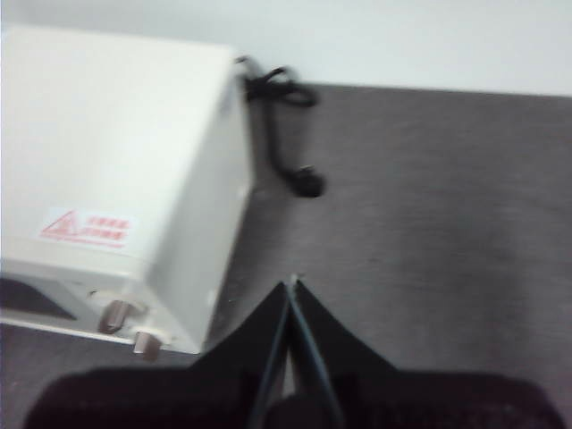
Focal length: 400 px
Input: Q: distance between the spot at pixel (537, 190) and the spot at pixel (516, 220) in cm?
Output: 6
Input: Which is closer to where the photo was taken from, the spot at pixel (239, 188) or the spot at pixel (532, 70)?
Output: spot at pixel (239, 188)
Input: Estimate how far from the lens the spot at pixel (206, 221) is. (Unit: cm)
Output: 32
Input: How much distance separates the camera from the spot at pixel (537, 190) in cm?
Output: 50
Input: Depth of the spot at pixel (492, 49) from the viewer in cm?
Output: 54
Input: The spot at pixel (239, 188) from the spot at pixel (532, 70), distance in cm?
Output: 44
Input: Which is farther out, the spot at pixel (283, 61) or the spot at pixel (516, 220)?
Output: spot at pixel (283, 61)
